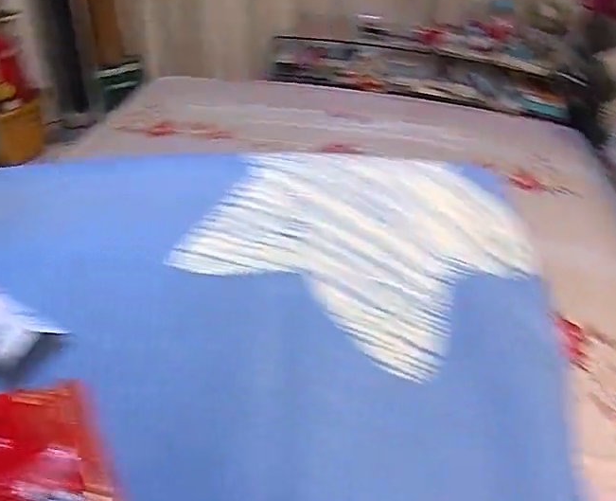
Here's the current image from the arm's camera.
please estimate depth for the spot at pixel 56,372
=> The camera's distance to the spot at pixel 56,372 comes out to 0.23 m.
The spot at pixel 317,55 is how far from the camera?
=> Along the camera's viewing axis, the spot at pixel 317,55 is 2.45 m out.
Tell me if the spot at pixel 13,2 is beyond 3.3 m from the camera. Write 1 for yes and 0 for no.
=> 0
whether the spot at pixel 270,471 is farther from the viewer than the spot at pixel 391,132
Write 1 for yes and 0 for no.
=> 0
